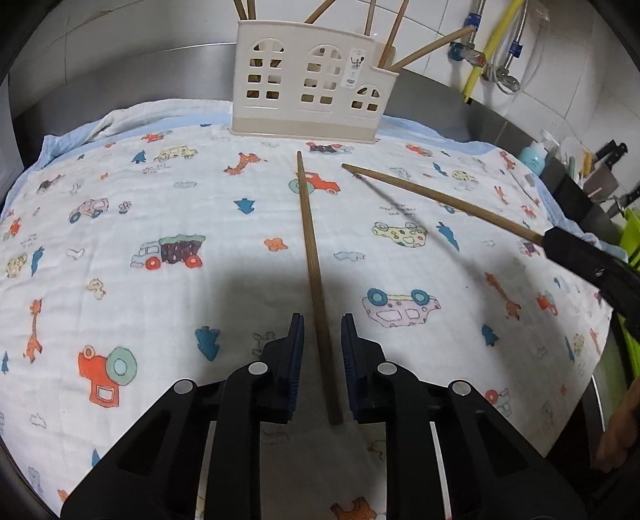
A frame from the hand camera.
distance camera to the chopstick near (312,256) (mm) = 161
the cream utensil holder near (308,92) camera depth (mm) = 231
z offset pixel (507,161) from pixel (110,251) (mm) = 282
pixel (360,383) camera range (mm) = 74
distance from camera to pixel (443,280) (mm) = 171
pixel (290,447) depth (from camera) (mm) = 88
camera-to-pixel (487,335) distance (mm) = 146
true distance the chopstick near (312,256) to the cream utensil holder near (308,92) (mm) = 198
